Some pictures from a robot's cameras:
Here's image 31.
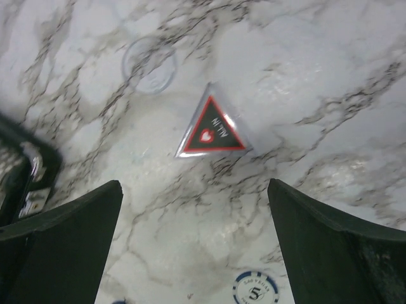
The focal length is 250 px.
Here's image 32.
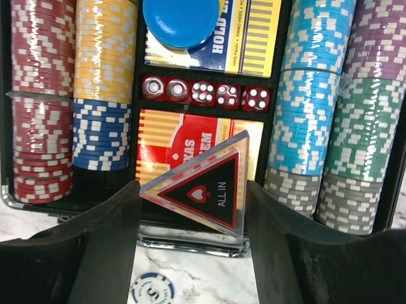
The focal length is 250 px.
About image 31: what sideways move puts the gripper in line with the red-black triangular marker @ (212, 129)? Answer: 1.3 cm to the right
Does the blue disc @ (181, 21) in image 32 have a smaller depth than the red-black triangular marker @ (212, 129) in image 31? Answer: yes
